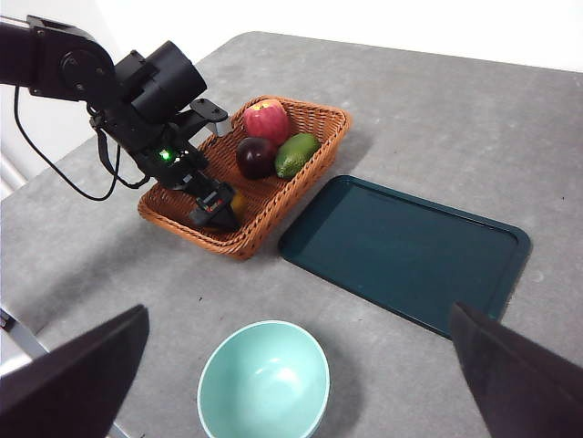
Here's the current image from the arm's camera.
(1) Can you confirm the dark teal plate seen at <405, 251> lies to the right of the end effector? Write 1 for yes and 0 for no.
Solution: 1
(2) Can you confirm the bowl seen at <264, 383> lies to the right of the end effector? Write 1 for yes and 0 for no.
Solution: 0
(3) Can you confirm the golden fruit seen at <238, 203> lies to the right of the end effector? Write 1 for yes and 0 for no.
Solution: 0
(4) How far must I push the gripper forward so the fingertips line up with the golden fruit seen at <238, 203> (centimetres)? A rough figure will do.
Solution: 41 centimetres
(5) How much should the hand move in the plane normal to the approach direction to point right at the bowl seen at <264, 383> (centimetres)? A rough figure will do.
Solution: left: 4 centimetres, then down: 24 centimetres
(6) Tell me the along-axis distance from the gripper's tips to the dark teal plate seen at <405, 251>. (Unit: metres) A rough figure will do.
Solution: 0.34 metres
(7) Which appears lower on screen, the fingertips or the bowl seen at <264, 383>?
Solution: the bowl seen at <264, 383>
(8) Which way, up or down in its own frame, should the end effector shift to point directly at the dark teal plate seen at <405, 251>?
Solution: down
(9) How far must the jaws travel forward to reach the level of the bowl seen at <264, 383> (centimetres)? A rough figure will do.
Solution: 22 centimetres
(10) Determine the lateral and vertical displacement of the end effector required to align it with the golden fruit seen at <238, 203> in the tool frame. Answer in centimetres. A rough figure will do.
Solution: left: 8 centimetres, then down: 11 centimetres
